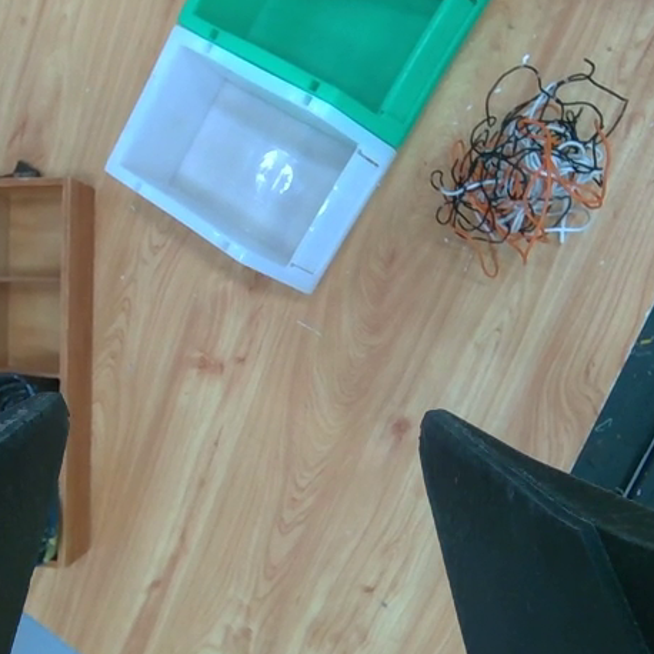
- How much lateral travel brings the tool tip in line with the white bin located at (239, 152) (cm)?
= left by 1.0
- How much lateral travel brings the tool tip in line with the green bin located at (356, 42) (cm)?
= right by 8.0
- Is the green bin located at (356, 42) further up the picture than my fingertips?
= yes
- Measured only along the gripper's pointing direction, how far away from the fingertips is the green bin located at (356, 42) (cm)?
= 39.6
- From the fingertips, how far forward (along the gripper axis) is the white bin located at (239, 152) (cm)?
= 36.6
